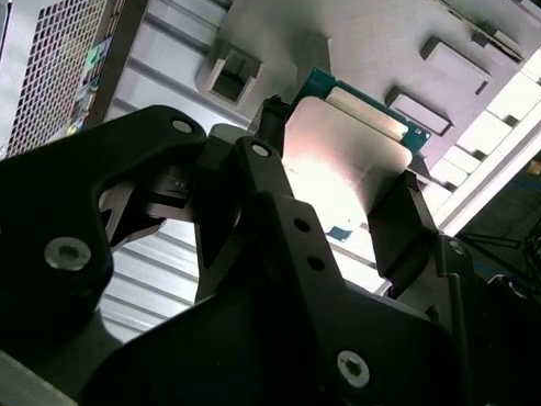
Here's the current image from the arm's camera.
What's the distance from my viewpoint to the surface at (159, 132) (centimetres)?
~10.4 cm
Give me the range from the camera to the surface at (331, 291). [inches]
~3.0 in
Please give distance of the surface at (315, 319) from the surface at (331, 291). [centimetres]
~0.9 cm
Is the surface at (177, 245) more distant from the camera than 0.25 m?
Yep
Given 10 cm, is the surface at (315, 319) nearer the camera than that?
Yep
